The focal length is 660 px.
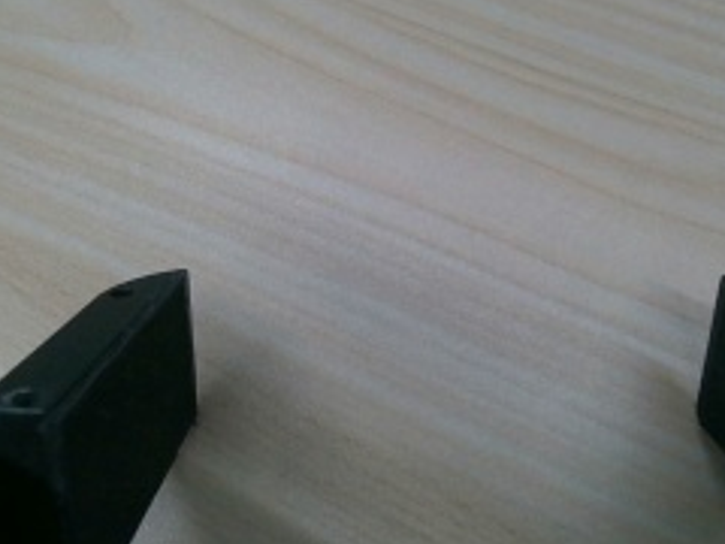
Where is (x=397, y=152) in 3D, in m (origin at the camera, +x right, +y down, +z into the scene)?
(0.007, -0.023, 0.127)

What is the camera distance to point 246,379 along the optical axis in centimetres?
10.6

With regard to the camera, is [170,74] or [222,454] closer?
[222,454]

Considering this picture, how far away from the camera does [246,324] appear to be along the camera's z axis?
0.111m

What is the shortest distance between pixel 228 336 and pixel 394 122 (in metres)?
0.054

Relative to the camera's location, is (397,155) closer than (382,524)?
No

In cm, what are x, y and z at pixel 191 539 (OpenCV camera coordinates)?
(-2.4, 3.8, 9.5)

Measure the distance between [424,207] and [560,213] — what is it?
0.082 feet

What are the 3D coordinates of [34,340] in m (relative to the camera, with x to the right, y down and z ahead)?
(-0.054, 0.011, 0.110)

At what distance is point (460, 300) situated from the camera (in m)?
0.112

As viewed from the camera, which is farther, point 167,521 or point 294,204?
point 294,204

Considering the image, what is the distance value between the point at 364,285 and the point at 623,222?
0.160 ft

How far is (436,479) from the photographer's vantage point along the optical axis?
9.8 centimetres

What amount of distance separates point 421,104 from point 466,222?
2.9cm

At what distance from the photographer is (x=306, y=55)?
0.458 ft

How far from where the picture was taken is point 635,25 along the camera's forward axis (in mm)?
142

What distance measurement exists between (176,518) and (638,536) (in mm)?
67

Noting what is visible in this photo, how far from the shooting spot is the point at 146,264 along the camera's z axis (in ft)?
0.382

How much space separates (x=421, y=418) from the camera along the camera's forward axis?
0.102 m

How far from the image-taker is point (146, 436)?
0.075 m
